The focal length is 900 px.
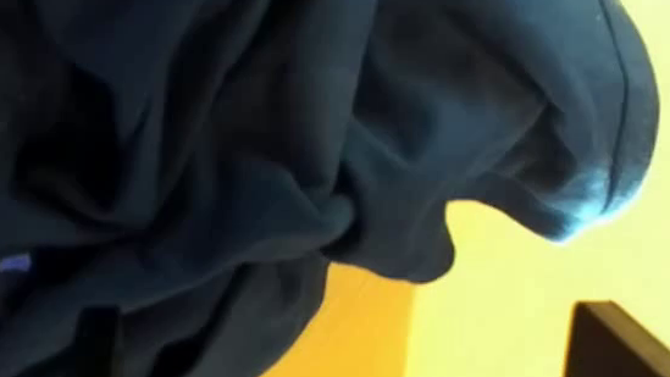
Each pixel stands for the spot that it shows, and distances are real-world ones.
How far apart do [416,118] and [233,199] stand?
5.2 centimetres

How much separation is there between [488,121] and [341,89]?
43 millimetres

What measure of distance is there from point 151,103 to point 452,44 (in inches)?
3.13

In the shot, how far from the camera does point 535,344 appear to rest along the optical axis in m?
0.419

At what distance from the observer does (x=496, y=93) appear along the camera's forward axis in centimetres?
22.9

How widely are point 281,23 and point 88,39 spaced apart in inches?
1.74

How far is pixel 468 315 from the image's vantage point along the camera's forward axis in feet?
1.290

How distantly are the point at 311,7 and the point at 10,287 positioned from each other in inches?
3.55

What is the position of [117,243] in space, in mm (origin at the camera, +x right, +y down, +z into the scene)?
(-48, 12, 194)

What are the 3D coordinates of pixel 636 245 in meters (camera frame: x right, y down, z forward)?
(0.127, 0.025, 0.407)

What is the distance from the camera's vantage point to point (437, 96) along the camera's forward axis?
22.5 cm

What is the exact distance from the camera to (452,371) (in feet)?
1.339

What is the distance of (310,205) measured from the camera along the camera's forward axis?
0.202 metres

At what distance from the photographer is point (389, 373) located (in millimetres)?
393

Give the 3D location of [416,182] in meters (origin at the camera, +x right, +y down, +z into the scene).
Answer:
(0.019, -0.001, 0.222)

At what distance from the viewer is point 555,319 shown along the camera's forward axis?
1.361 feet

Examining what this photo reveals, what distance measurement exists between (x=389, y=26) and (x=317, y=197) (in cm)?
4.6

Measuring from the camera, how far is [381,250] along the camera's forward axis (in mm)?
228
